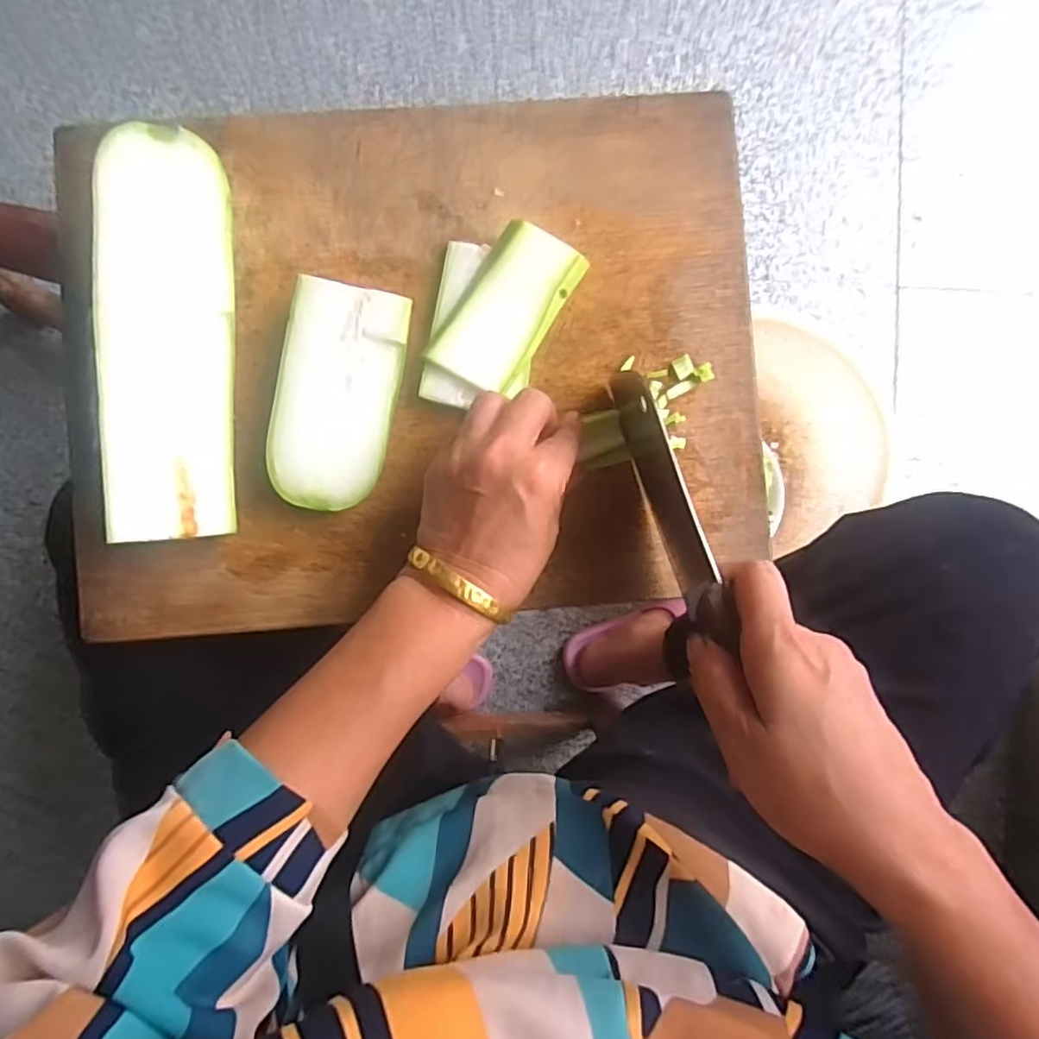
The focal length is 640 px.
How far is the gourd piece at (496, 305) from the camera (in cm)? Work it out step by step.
Endpoints: (552, 235), (464, 382)
Actual span ≈ 9.7 cm
Span in pixels = √((552 - 464)² + (382 - 235)²) = 171 px
Depth = focal length × actual span / span in pixels = 640 × 9.7 / 171 = 36.3 cm
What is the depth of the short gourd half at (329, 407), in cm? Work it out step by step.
Endpoints: (357, 286), (312, 511)
Actual span ≈ 12.7 cm
Span in pixels = √((357 - 312)² + (511 - 286)²) = 229 px
Depth = focal length × actual span / span in pixels = 640 × 12.7 / 229 = 35.5 cm
